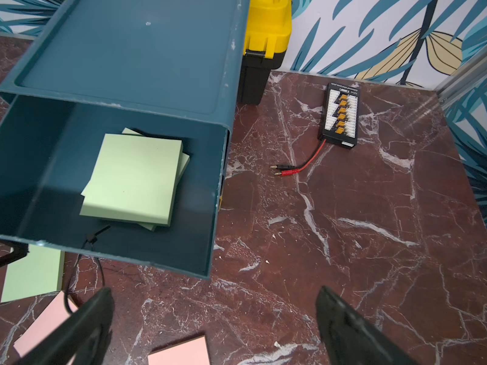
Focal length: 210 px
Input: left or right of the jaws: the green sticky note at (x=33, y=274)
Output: left
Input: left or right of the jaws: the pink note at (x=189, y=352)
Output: left
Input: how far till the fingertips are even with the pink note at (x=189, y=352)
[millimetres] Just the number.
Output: 85
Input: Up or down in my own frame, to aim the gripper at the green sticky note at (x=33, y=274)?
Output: down
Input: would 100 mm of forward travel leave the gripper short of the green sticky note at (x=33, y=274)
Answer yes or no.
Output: yes
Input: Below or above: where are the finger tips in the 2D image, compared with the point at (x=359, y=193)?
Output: below
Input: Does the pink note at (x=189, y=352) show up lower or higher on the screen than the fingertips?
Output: lower
